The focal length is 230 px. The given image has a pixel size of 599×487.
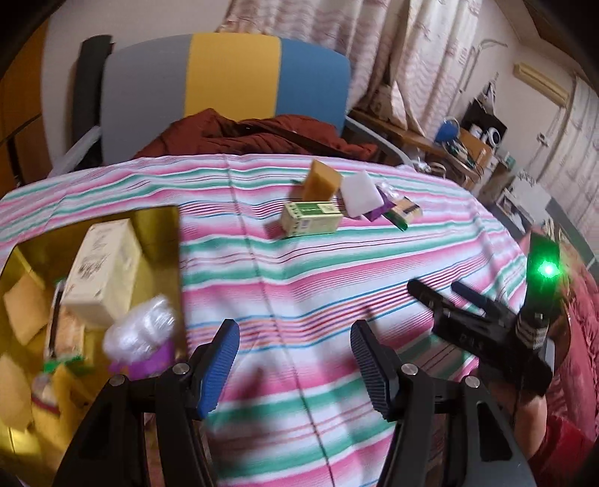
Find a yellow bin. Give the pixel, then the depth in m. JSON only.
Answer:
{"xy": [161, 225], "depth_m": 0.212}

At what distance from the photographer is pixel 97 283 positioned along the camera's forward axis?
0.132 m

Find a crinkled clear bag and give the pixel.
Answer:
(144, 330)

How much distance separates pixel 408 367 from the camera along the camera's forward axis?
0.071 metres

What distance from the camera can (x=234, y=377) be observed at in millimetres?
157

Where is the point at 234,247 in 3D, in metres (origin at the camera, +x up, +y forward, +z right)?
(0.015, 0.244, -0.065)

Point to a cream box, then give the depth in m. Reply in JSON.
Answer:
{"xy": [105, 262], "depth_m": 0.146}

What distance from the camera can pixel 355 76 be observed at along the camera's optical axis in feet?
2.957

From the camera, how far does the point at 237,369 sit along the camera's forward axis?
163 millimetres

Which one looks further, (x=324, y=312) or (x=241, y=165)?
(x=241, y=165)

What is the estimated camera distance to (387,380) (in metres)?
0.067

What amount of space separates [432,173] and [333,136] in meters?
0.901

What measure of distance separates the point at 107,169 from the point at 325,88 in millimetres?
943

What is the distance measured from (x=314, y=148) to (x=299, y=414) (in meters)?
0.583

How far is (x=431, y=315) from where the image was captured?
0.777 ft

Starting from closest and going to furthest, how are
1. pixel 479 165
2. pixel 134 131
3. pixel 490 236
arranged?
pixel 490 236 < pixel 134 131 < pixel 479 165

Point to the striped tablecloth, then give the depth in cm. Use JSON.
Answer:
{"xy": [300, 285], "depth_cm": 23.7}

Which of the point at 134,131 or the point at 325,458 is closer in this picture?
the point at 325,458

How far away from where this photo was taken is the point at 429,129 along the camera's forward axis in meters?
1.334

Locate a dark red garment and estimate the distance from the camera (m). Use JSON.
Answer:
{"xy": [255, 139], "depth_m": 0.498}

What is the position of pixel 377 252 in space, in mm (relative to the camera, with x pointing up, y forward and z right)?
(12, 295, 112)

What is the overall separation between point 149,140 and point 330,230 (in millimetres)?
853
